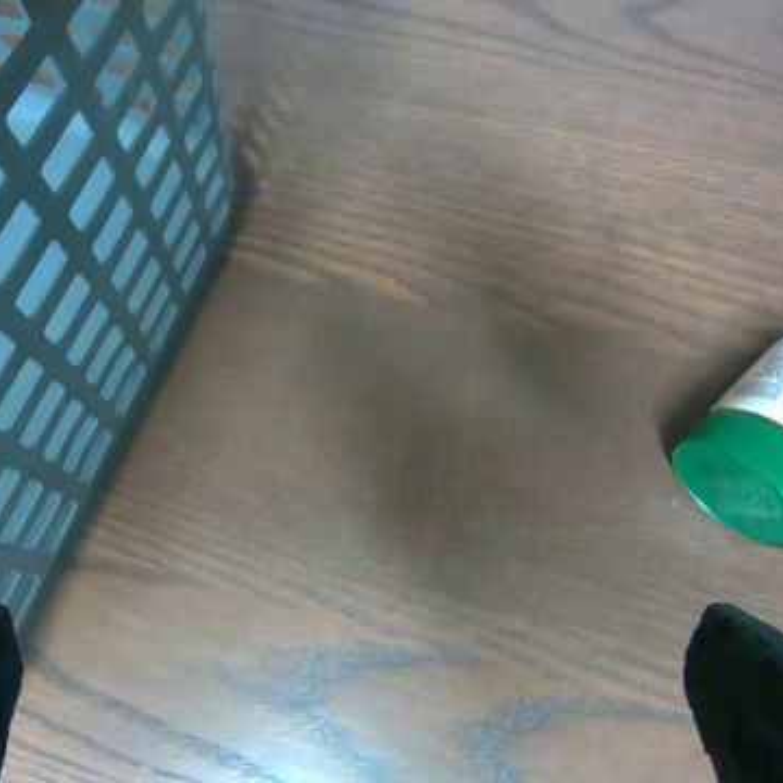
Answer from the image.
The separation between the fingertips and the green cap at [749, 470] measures 27.0 cm.
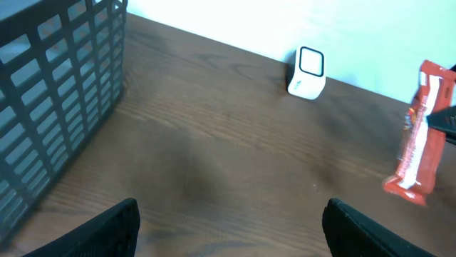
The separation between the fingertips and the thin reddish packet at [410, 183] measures 28.5 cm.
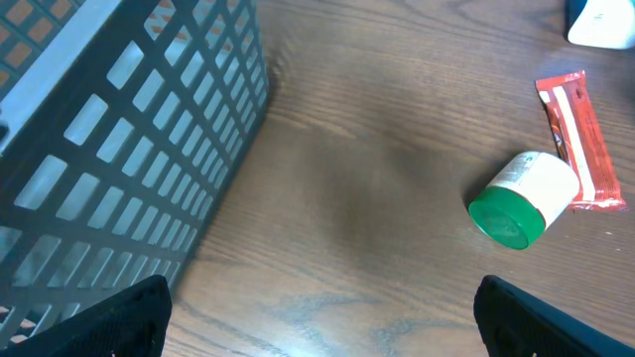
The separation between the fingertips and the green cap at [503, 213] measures 26.9 cm.
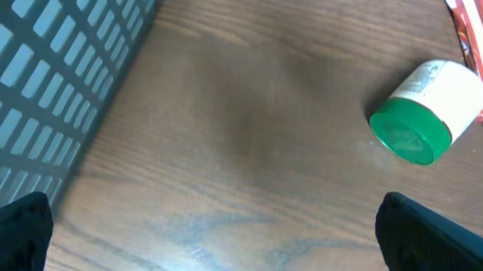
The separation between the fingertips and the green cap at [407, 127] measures 27.0 cm.
